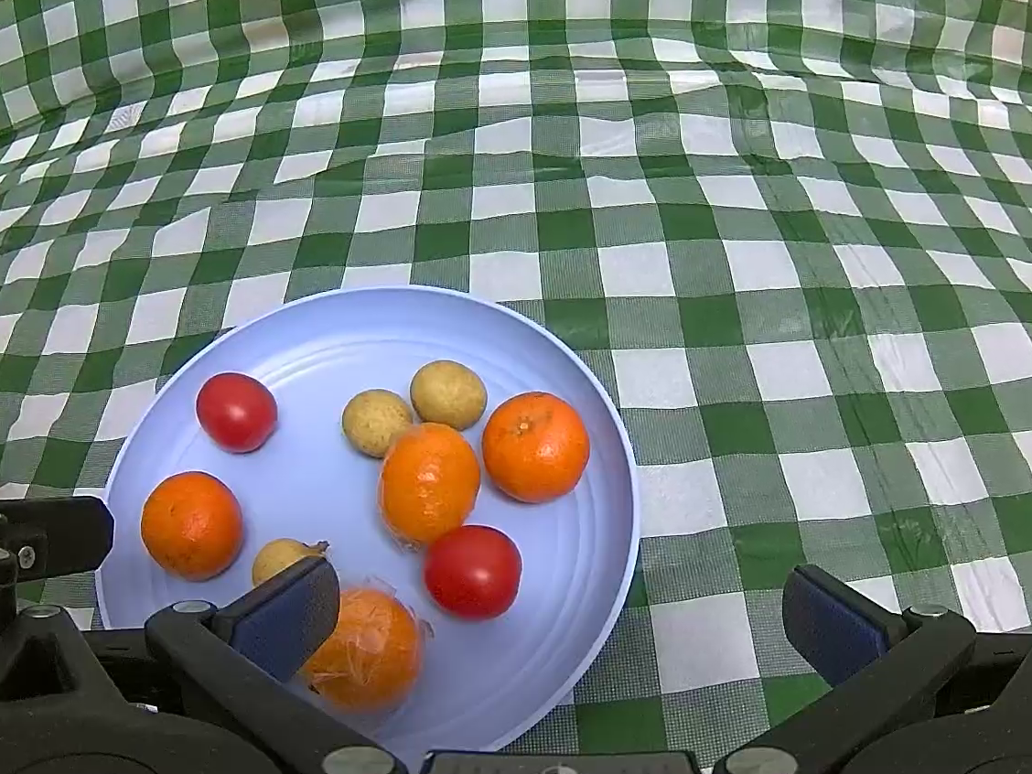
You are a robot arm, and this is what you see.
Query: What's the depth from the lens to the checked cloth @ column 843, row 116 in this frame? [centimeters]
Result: 39.8
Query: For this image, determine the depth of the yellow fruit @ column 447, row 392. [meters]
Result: 0.251
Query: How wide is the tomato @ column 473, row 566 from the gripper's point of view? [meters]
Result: 0.031
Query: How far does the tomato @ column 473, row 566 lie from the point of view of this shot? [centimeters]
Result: 20.6
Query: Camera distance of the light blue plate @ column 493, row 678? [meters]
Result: 0.203
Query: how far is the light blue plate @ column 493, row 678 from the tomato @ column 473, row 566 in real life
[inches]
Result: 1.5
